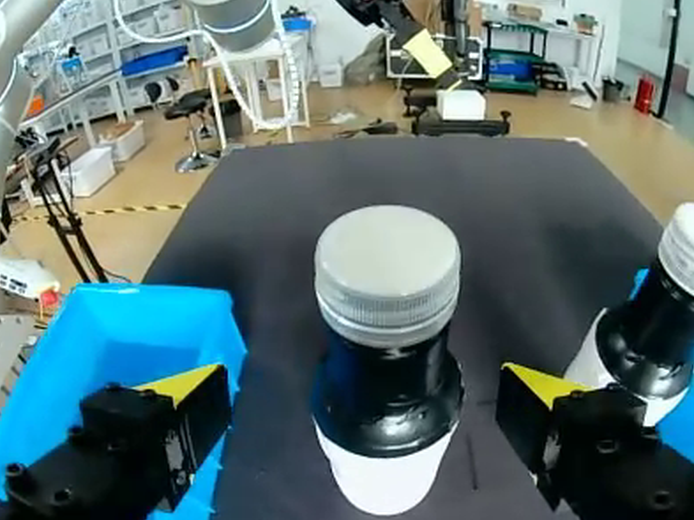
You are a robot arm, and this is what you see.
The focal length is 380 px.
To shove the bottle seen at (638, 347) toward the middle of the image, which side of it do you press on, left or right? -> Right.
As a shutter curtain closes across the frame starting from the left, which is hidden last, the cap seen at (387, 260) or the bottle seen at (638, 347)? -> The bottle.
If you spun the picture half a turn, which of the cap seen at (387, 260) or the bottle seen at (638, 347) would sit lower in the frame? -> The cap.
